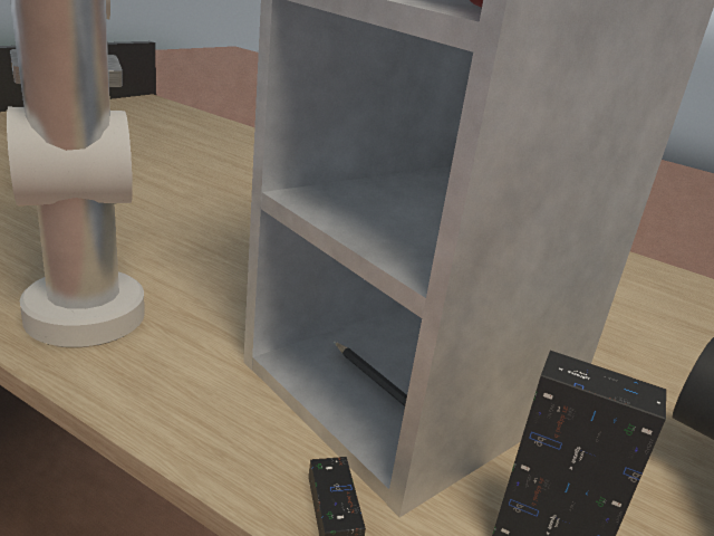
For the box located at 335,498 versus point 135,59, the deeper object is point 135,59.
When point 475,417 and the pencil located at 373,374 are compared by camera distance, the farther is the pencil located at 373,374.
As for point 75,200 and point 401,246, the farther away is point 75,200.
